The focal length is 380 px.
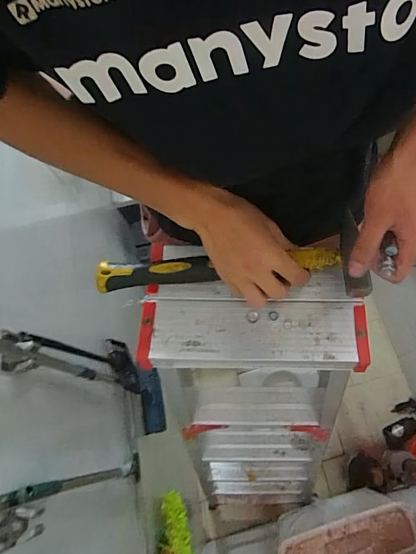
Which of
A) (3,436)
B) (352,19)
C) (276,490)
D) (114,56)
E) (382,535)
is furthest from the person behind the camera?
(276,490)

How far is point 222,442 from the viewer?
964 mm

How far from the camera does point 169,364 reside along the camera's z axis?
19.67 inches

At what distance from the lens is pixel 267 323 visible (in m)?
0.482

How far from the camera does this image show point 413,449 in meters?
1.655

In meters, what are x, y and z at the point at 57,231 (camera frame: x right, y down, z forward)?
(-0.414, -0.135, 1.148)

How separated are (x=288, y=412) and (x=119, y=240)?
3.819ft

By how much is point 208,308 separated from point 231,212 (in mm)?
146

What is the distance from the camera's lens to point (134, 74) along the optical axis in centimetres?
27.3

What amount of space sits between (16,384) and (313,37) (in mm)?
714

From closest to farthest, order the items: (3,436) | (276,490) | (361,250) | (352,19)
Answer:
(352,19) → (361,250) → (3,436) → (276,490)

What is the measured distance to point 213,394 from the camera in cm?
73.3

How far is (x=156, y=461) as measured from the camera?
1515mm

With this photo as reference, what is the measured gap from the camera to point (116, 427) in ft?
3.634

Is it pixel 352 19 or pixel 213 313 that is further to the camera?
pixel 213 313

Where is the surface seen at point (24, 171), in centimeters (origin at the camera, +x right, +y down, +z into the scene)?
(-43.3, -26.0, 98.5)

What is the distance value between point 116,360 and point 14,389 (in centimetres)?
45.1

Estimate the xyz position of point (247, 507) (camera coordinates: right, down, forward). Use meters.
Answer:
(0.185, 0.997, 1.723)

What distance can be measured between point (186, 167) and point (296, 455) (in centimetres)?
80.6

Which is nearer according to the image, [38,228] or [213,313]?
[213,313]

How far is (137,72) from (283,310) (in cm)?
32.2

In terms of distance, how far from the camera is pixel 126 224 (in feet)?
5.565

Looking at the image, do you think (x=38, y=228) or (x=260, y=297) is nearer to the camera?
(x=260, y=297)
